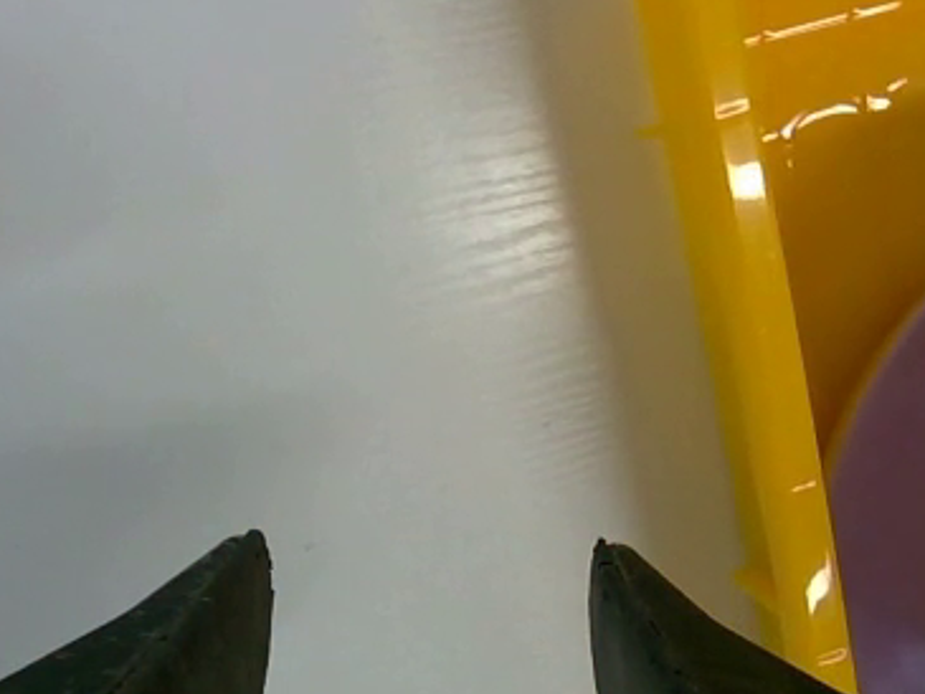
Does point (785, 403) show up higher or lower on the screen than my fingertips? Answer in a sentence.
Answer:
Point (785, 403) is higher in the image.
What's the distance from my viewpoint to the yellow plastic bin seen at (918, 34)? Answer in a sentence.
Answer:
The yellow plastic bin is at a depth of 26.1cm.
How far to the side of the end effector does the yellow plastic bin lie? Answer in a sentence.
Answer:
The side-to-side move that centers the gripper on the yellow plastic bin is 12.4cm to the right.
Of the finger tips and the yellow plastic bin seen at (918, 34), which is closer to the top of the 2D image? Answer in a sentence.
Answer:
The yellow plastic bin seen at (918, 34) is nearer the top of the 2D image than the finger tips.
